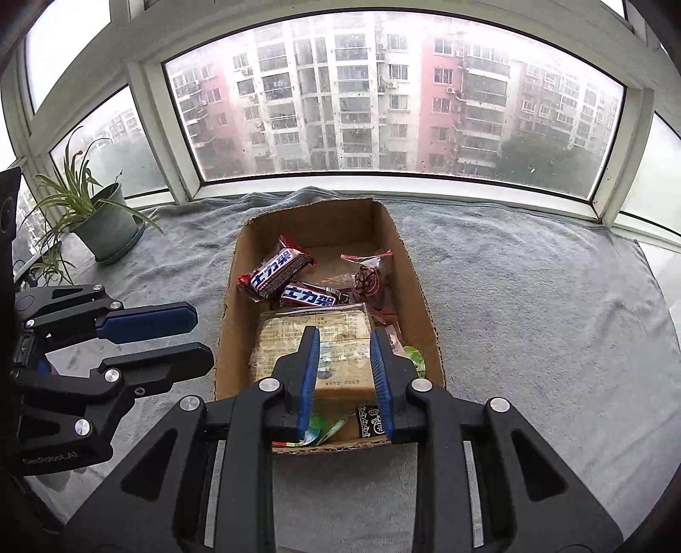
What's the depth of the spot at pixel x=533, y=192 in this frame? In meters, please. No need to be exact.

roughly 0.38 meters

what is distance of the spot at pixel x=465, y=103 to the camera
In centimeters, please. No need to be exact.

roughly 31 centimeters

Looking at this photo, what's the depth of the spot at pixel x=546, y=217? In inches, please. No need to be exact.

roughly 14 inches

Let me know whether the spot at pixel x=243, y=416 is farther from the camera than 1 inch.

yep

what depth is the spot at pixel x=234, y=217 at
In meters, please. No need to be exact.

roughly 0.42 meters

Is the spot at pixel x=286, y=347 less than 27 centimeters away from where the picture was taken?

yep

